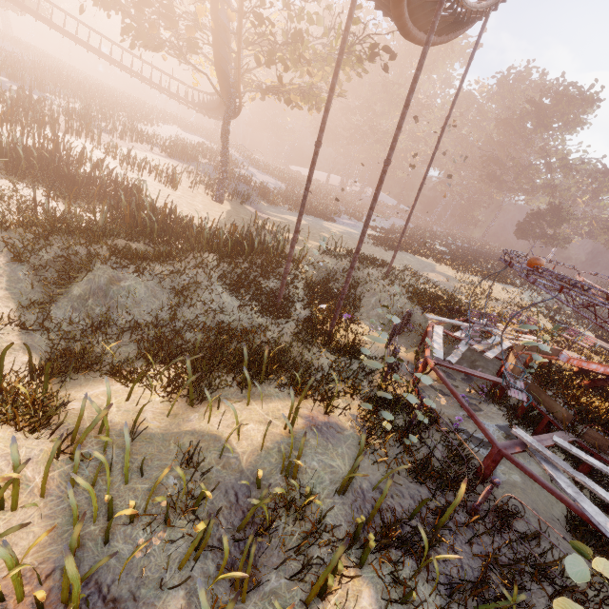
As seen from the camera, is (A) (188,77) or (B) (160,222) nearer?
(B) (160,222)

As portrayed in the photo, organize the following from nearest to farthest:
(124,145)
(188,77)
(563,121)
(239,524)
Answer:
(239,524) → (124,145) → (563,121) → (188,77)

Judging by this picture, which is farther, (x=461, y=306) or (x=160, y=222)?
(x=461, y=306)

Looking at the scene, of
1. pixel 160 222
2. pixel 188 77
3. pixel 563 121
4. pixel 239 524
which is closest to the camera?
pixel 239 524

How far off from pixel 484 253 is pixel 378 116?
101 ft

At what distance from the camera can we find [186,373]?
23.3ft

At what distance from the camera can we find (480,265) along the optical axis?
30.5 metres

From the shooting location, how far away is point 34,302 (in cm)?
749

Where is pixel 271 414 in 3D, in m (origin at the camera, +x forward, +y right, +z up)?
(6.54, -0.70, -2.36)

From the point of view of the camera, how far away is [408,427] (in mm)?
7238

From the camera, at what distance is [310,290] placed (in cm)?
1287

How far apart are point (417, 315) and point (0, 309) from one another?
13.6 m

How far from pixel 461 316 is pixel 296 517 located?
12.6 m

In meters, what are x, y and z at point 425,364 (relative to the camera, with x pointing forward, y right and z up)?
(8.92, 3.55, -1.77)

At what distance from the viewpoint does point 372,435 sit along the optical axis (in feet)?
21.8

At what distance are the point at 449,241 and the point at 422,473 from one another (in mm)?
47475

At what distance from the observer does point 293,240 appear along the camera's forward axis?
1002cm

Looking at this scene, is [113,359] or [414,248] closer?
[113,359]

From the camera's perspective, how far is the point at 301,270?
13.2 meters

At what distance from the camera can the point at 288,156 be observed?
65.2 meters

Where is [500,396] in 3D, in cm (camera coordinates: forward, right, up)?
(953, 615, -287)

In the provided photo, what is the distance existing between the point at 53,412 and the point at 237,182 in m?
26.5

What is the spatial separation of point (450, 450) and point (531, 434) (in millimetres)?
2776
